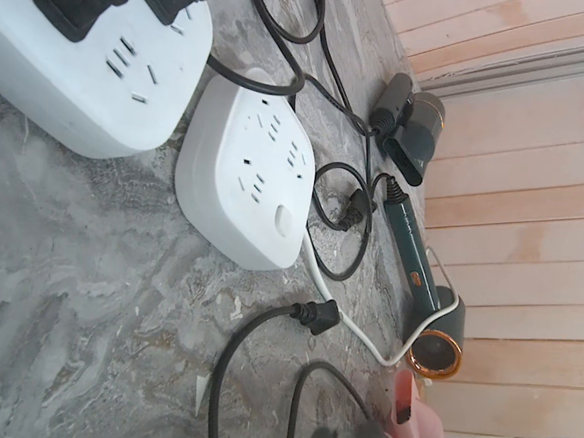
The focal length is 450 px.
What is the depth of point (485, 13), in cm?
72.0
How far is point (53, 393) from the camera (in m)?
0.167
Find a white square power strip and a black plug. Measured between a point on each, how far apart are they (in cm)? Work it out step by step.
White square power strip: pixel (245, 164), depth ≈ 24.0 cm
Black plug: pixel (316, 315), depth ≈ 33.0 cm
Offset across the image ≈ 10.4 cm
Depth offset = 33.0 - 24.0 = 9.0 cm
Straight-line distance = √(offset across the image² + depth offset²) = √(10.4² + 9.0²) = 13.8 cm
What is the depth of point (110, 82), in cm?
16.6
